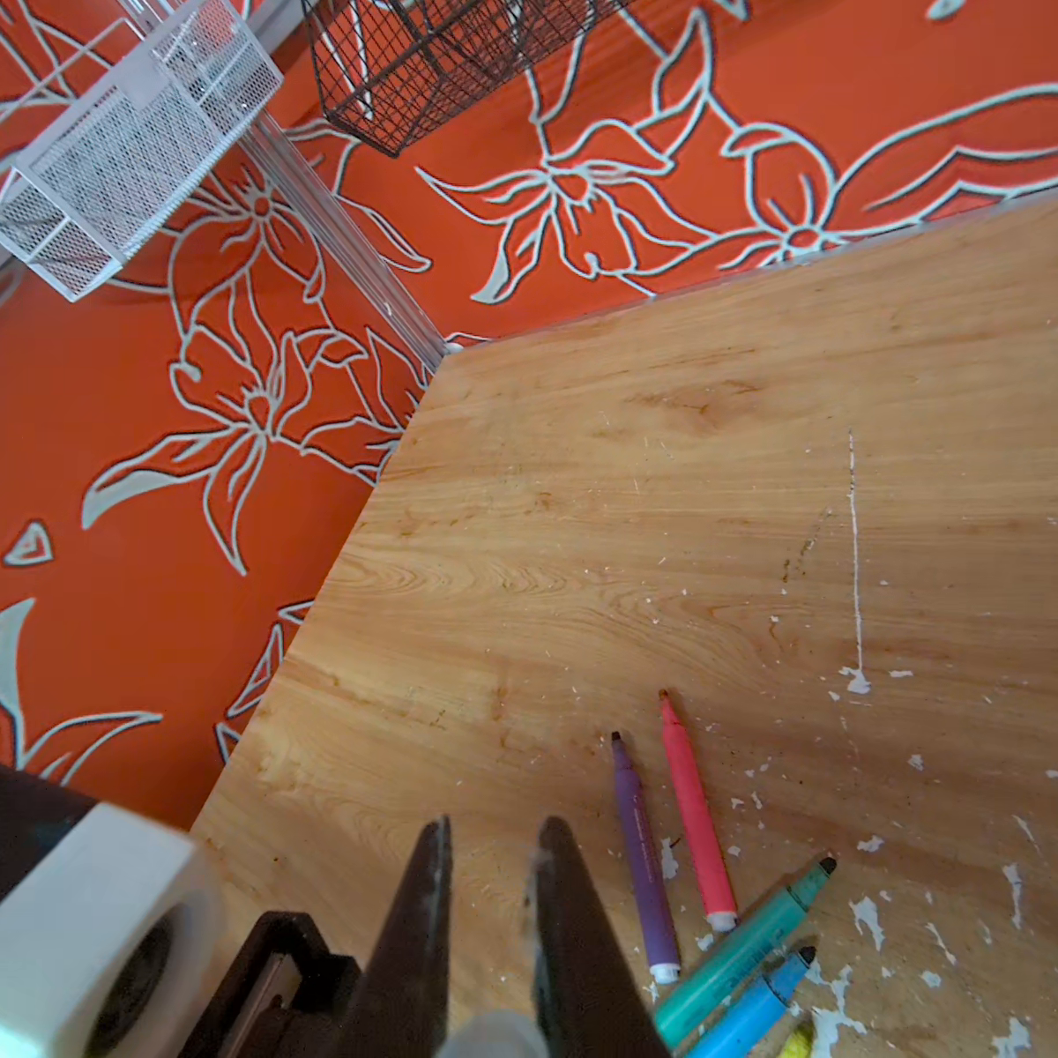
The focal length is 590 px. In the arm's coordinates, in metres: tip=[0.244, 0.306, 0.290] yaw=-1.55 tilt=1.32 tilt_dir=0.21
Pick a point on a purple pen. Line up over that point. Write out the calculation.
Purple pen: pixel (644, 871)
Going straight down, the gripper lands at: (875, 1027)
Gap right in the image ≈ -0.088 m
Gap up in the image ≈ 0.069 m
Image right, in the arm's axes = (cos(yaw), sin(yaw)) = (cos(-1.55), sin(-1.55)) = (0.021, -1.000)
Image up, in the arm's axes = (-sin(yaw), cos(yaw)) = (1.000, 0.021)
Move = gap right · image right + gap up · image up = -0.088 · (0.021, -1.000) + 0.069 · (1.000, 0.021) = (0.067, 0.089) m
Target = tip + move = (0.244, 0.306) + (0.067, 0.089) = (0.311, 0.395) m
Distance to move = √(0.067² + 0.089²) = 0.111 m
Already lined up (within 0.02 m)? 0.111 ≥ 0.02, so no
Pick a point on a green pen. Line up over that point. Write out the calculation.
Green pen: pixel (749, 944)
Going straight down, the gripper lands at: (875, 1027)
Gap right in the image ≈ -0.039 m
Gap up in the image ≈ 0.031 m
Image right, in the arm's axes = (cos(yaw), sin(yaw)) = (cos(-1.55), sin(-1.55)) = (0.021, -1.000)
Image up, in the arm's axes = (-sin(yaw), cos(yaw)) = (1.000, 0.021)
Move = gap right · image right + gap up · image up = -0.039 · (0.021, -1.000) + 0.031 · (1.000, 0.021) = (0.030, 0.040) m
Target = tip + move = (0.244, 0.306) + (0.030, 0.040) = (0.274, 0.346) m
Distance to move = √(0.030² + 0.040²) = 0.050 m
Already lined up (within 0.02 m)? 0.050 ≥ 0.02, so no
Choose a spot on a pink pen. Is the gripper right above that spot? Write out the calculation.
Pink pen: pixel (696, 816)
Going straight down, the gripper lands at: (875, 1027)
Gap right in the image ≈ -0.051 m
Gap up in the image ≈ 0.088 m
Image right, in the arm's axes = (cos(yaw), sin(yaw)) = (cos(-1.55), sin(-1.55)) = (0.021, -1.000)
Image up, in the arm's axes = (-sin(yaw), cos(yaw)) = (1.000, 0.021)
Move = gap right · image right + gap up · image up = -0.051 · (0.021, -1.000) + 0.088 · (1.000, 0.021) = (0.087, 0.053) m
Target = tip + move = (0.244, 0.306) + (0.087, 0.053) = (0.331, 0.359) m
Distance to move = √(0.087² + 0.053²) = 0.102 m
Lined up (within 0.02 m)? 0.102 ≥ 0.02, so no
